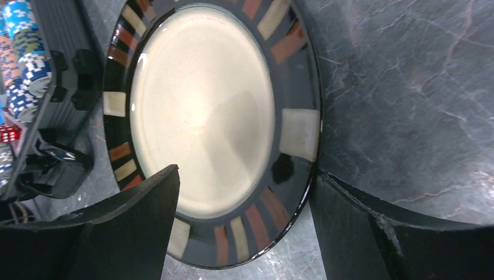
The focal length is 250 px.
* **the dark plate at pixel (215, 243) offset left or right of the fingertips:** Left 0.020 meters.
